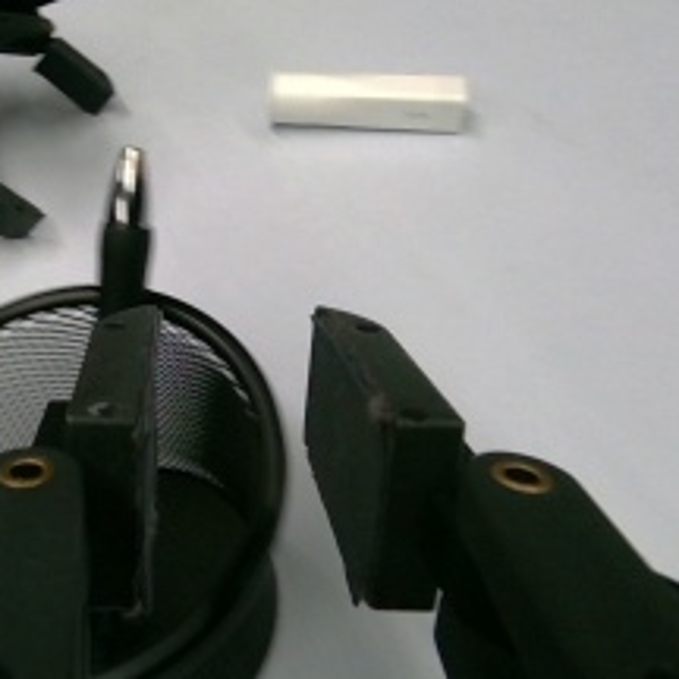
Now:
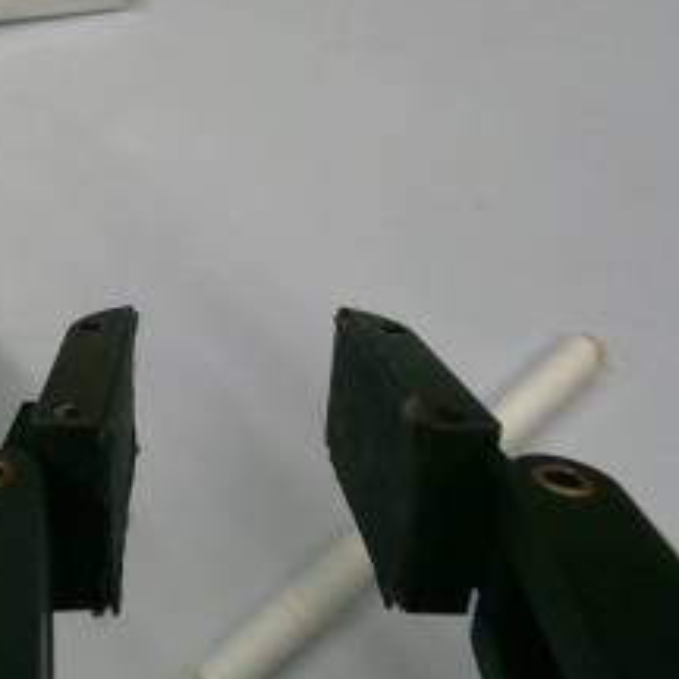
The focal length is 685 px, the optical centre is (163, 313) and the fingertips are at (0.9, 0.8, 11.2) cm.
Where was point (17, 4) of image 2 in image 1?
[351, 114]
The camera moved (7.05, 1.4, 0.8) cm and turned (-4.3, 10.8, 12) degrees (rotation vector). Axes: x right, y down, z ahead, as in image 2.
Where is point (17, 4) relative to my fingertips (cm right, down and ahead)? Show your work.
Match in image 1: (351, 114)
Lens distortion: small
Without the rotation = (351, 114) rotated by (4.3, -10.8, -12) degrees = (171, 42)
Shift in x = 171 - 17 = 154 px
Pixels from centre = 171 - 163 = 8 px
Depth = (focal length * move right - pixels from centre * move ahead) / shift = (685 * 7.05 - 8 * 0.8) / 154 = (4829.25 - 6.4) / 154 = 4822.85 / 154 = 31.3 cm
Right of the camera ~ -6.8 cm
Down from the camera ~ -14.2 cm
Offset = (right, down, depth) - fingertips = (-6.8, -14.2, 31.3) - (0.9, 0.8, 11.2) = (-7.7, -15.0, 20.1) cm
Between the fingers? no
